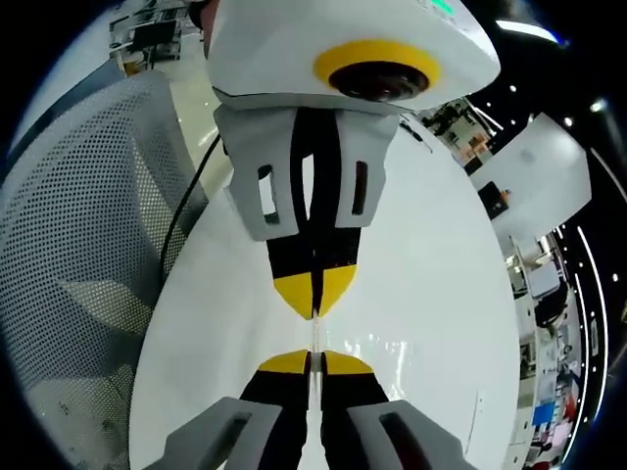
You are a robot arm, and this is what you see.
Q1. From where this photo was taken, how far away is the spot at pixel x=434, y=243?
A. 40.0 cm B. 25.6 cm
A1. A

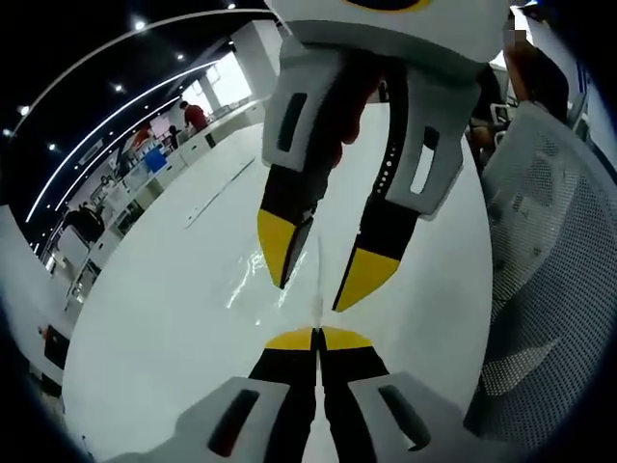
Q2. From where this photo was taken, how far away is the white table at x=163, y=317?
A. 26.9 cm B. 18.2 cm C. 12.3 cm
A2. A

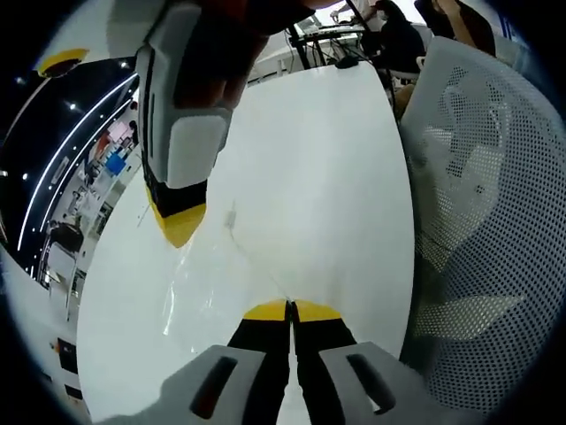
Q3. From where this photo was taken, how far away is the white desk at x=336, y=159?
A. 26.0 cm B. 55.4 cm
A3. A

